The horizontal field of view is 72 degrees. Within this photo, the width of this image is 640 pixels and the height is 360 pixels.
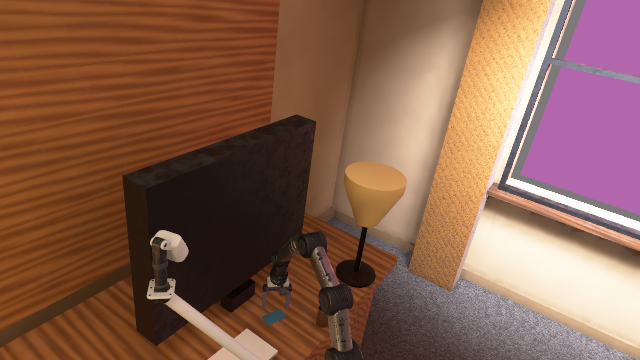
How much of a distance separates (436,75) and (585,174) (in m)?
1.150

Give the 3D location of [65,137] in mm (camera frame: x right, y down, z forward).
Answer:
(-839, -140, 1450)

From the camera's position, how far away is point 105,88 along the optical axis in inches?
59.28

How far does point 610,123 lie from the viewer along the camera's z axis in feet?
8.731

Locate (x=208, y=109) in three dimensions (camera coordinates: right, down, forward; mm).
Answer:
(-494, -312, 1948)

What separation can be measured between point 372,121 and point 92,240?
2.255m

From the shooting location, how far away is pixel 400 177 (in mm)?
1843

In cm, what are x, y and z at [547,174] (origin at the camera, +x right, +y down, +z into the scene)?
(152.8, -3.7, 295.6)

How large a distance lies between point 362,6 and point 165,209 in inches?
95.10

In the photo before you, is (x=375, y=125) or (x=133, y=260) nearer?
(x=133, y=260)

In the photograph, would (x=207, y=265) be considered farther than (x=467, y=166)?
No

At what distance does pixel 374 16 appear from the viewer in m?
3.126

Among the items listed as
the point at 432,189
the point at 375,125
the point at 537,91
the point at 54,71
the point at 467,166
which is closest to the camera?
the point at 54,71

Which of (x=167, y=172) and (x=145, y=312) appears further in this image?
(x=145, y=312)

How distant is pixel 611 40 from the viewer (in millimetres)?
2527

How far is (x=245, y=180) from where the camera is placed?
1.514 meters

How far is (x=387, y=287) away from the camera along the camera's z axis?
10.399 feet

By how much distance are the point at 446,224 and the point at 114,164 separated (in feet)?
7.205

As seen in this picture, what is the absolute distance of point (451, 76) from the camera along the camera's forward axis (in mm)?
2961

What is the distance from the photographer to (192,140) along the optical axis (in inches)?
76.16

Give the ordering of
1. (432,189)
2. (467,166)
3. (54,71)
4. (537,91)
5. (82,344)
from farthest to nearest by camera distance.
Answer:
(432,189) > (467,166) > (537,91) > (82,344) > (54,71)

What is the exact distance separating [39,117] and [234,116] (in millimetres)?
885

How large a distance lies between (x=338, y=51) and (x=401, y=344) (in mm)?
1983
